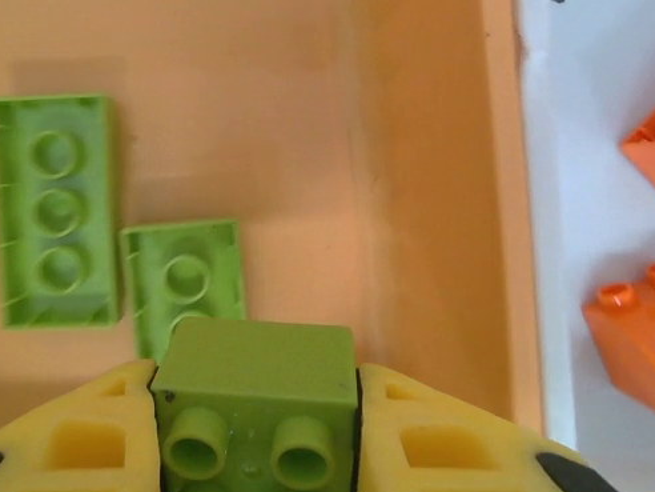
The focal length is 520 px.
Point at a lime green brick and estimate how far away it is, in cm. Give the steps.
Location: (254, 383)
Edge pixels: (156, 420), (361, 420)
Apparent size = 361 − 156 = 205 px
Physical size ≈ 2.9 cm
Depth = focal length × physical size ÷ apparent size = 520 × 2.9 ÷ 205 = 7.4 cm
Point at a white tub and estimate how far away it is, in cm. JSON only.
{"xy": [594, 16], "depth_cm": 15.5}
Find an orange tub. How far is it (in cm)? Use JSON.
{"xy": [234, 16], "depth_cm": 15.1}
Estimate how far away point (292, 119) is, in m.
0.15
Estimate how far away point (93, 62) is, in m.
0.15
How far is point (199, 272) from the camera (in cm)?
14.5
